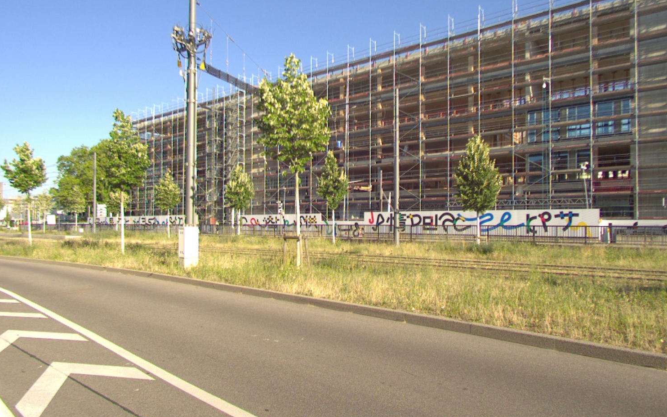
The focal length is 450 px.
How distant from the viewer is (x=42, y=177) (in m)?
25.3

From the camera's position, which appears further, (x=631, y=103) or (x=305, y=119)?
(x=631, y=103)

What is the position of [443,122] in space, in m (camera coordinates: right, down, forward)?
(11.49, -8.74, 47.82)

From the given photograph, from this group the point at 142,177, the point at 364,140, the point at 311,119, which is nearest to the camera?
the point at 311,119

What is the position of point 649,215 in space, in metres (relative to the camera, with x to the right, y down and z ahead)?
(25.41, 0.54, 37.25)

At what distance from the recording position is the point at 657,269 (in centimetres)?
1639

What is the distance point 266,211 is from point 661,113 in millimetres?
44762

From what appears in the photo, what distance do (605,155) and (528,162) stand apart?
800 centimetres

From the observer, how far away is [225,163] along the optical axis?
71.7m

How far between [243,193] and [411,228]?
15816 mm

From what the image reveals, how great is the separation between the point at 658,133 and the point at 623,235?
1004cm

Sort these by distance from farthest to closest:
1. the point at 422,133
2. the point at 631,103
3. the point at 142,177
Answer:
the point at 422,133 → the point at 631,103 → the point at 142,177

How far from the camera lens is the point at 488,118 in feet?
148

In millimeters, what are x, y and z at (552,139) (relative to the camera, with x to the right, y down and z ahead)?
(19456, -6004, 40983)

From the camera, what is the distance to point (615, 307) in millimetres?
7584

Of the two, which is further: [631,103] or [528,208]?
[528,208]

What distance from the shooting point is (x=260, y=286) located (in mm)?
9411

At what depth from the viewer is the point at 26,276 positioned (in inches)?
501

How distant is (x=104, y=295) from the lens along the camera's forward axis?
30.1 feet

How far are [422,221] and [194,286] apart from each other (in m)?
33.0

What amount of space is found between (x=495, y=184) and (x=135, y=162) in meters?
18.1

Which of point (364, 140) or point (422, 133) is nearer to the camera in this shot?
point (422, 133)

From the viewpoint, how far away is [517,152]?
41.7 metres
